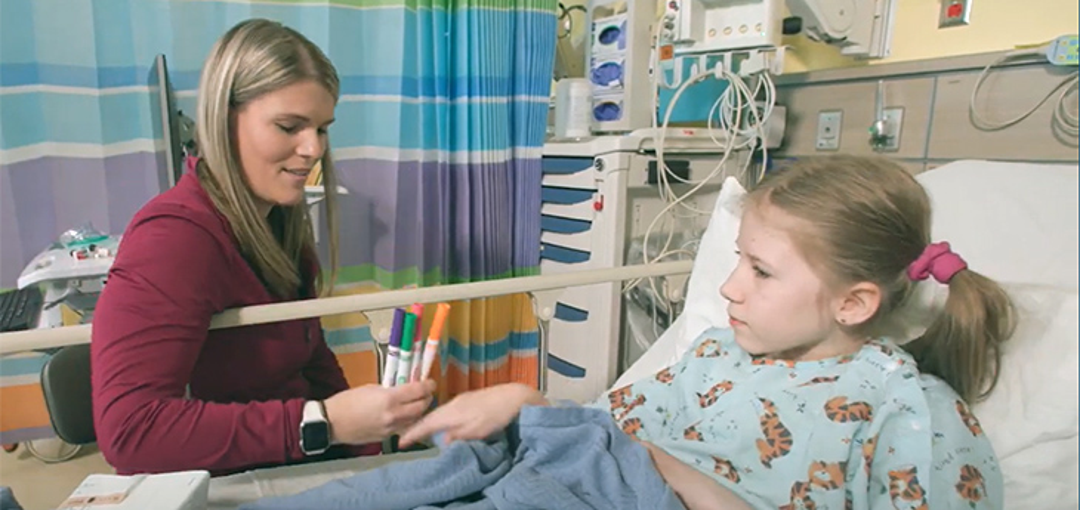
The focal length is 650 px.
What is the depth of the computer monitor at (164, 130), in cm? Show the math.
Edge pixels: (156, 54), (173, 186)
Physical size ≈ 26.7 cm
Size in the image = sqrt((173 - 156)^2 + (186 - 54)^2) = 133 px
Distance = focal length * physical size / size in the image = 650 * 26.7 / 133 = 130.5 cm
